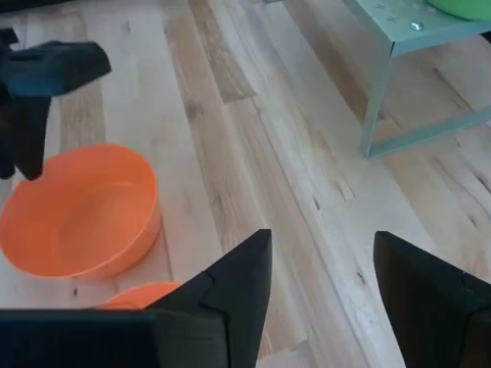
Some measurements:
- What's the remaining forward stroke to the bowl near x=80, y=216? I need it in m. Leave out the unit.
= 0.175
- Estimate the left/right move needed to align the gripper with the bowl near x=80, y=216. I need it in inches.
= 8.0 left
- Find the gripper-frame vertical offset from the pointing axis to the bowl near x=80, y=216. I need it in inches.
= 2.9 down
